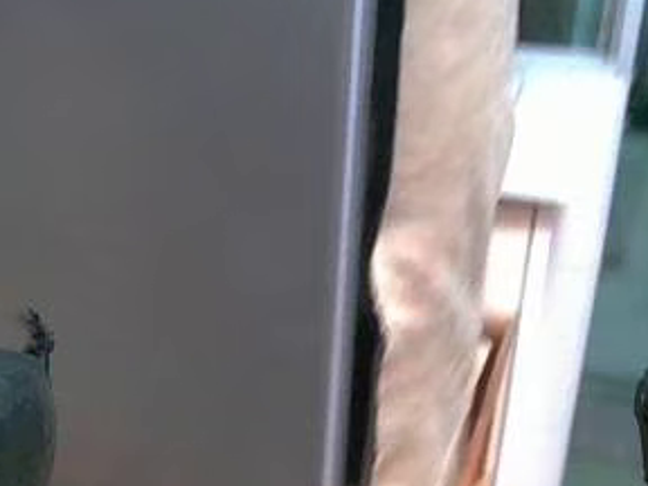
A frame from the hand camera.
the spot at pixel column 424, row 52 depth from viewpoint (m) ... 0.377
nearer to lens (the spot at pixel column 192, row 97 / the spot at pixel column 520, row 241) ... spot at pixel column 192, row 97
depth reading for the spot at pixel column 439, row 226 (m) ... 0.398
the spot at pixel column 284, row 446 distance to camera (m) ... 0.428
depth reading for the spot at pixel column 376, row 235 (m) ... 0.407
camera range to the spot at pixel column 187, row 376 (m) ... 0.435
